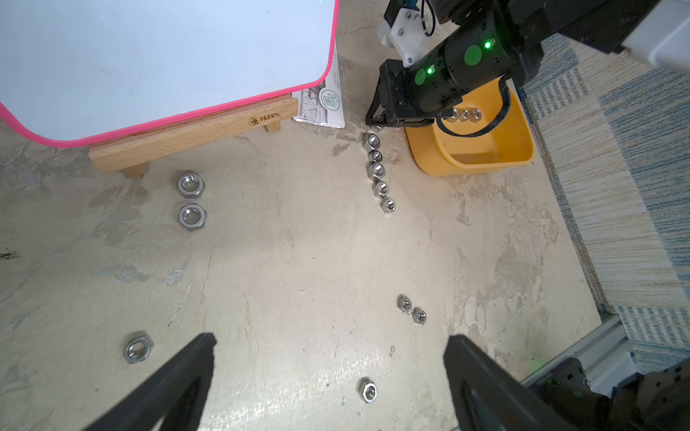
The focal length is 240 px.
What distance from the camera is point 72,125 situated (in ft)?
0.587

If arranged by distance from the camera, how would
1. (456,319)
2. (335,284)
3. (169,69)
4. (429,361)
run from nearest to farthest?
1. (169,69)
2. (335,284)
3. (429,361)
4. (456,319)

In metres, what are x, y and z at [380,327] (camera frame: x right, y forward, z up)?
(0.056, 0.304, -0.138)

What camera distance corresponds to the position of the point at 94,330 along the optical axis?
0.671 feet

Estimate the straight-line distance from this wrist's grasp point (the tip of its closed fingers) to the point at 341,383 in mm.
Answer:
218

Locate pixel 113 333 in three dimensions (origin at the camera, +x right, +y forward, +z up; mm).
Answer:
(-192, 208, -100)

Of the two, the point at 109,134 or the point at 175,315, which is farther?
the point at 175,315

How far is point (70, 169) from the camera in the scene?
0.224 m

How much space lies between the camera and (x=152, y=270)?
0.229 m

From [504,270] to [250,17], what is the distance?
0.489m

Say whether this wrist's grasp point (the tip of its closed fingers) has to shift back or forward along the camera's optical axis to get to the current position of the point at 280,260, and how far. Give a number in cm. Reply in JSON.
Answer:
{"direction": "forward", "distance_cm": 18.1}

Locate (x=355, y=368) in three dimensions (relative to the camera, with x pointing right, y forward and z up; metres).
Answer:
(0.023, 0.279, -0.172)

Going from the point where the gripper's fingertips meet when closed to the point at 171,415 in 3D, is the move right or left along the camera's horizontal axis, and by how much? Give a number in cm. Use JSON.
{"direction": "left", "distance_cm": 5.2}

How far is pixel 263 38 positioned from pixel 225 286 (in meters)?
0.227

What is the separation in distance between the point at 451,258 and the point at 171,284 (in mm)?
368

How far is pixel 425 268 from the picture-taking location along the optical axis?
0.353m

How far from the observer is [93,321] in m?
0.206

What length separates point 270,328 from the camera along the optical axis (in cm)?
25.6

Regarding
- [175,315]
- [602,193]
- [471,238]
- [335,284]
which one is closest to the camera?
[175,315]

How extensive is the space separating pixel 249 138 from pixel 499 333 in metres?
0.455

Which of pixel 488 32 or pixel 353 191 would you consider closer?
pixel 488 32

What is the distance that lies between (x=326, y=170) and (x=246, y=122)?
0.117 meters

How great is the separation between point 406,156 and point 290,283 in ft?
0.851

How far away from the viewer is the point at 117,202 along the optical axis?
23.2 centimetres

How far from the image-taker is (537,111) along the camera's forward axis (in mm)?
604

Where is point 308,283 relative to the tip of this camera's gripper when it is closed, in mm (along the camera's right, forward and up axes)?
(-32, 187, -30)

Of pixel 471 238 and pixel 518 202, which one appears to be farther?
pixel 518 202
